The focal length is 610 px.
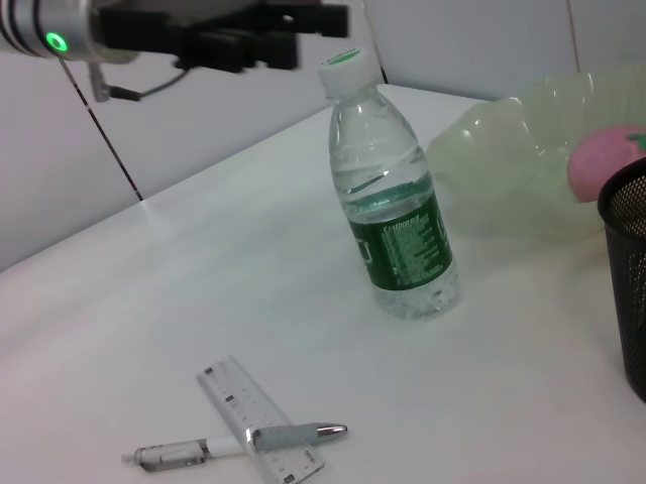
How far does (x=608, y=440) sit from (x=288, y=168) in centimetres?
52.5

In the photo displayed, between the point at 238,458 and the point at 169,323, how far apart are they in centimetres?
19.3

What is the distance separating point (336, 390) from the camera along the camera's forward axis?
385 millimetres

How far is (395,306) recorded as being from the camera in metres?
0.41

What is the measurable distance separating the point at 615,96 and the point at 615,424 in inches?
12.26

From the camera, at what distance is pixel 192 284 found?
573 mm

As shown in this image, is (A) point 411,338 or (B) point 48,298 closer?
(A) point 411,338

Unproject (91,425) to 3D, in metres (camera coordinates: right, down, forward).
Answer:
(-0.171, 0.130, 0.441)

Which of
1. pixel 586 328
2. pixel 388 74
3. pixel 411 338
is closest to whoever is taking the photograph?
pixel 586 328

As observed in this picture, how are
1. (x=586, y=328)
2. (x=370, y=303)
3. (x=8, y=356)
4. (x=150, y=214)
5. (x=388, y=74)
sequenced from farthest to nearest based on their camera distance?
1. (x=388, y=74)
2. (x=150, y=214)
3. (x=8, y=356)
4. (x=370, y=303)
5. (x=586, y=328)

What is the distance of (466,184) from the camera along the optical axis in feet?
1.66

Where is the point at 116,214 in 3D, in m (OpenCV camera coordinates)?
(-0.288, -0.040, 0.830)

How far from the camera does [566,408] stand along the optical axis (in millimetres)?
317

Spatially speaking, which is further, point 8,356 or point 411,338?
point 8,356

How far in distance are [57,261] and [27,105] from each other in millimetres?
191

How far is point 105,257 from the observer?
70.1cm

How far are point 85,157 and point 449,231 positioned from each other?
513 mm

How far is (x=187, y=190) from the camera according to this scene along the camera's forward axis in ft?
2.64

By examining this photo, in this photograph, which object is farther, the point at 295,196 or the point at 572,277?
the point at 295,196

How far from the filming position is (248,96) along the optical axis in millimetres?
853

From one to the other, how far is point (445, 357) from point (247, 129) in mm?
576

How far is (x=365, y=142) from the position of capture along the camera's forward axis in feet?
1.19

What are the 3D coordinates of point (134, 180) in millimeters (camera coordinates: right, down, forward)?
(-263, -85, 830)
